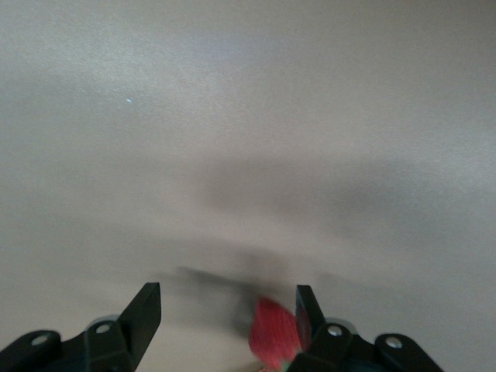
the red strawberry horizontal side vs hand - Right
